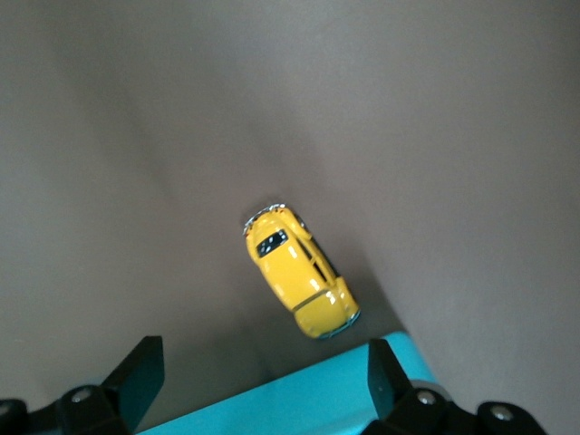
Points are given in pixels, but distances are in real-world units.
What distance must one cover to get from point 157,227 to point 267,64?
158 mm

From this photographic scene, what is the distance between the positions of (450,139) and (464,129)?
0.037ft

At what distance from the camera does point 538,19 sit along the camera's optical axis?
23.1cm

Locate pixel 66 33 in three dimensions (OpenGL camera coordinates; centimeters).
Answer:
(-17.8, 14.6, -27.4)

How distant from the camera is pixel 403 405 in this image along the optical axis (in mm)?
102

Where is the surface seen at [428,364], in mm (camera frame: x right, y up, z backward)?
(110, -118, -282)

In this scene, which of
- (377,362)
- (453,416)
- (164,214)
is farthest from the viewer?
(164,214)

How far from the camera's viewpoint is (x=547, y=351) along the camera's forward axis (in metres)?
0.268

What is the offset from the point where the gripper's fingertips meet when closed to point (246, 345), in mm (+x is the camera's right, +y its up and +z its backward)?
(-29, -49, -137)

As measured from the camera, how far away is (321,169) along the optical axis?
0.876ft

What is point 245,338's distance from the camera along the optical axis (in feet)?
0.983

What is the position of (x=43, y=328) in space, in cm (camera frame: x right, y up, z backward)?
(-23.3, -10.3, -32.5)

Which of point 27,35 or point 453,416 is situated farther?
point 27,35

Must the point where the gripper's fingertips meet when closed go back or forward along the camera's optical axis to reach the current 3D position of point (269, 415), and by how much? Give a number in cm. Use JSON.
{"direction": "forward", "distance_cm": 8.3}

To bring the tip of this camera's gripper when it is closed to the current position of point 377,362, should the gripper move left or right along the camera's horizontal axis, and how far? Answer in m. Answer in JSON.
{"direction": "right", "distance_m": 0.043}

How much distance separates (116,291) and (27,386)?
0.146 m

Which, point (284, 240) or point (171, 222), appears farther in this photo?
point (171, 222)

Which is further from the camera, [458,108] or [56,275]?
[56,275]

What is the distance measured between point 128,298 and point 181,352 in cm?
6.8

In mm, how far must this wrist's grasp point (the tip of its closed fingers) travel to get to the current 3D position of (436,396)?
81

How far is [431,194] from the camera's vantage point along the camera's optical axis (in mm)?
260

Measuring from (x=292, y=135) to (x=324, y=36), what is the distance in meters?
0.073

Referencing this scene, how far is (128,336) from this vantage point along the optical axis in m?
0.315

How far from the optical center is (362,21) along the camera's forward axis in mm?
245

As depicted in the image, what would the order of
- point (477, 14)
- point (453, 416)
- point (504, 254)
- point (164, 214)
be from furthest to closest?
point (164, 214) > point (504, 254) > point (477, 14) > point (453, 416)

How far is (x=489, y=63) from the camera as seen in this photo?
0.239 metres

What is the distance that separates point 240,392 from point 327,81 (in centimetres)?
27.0
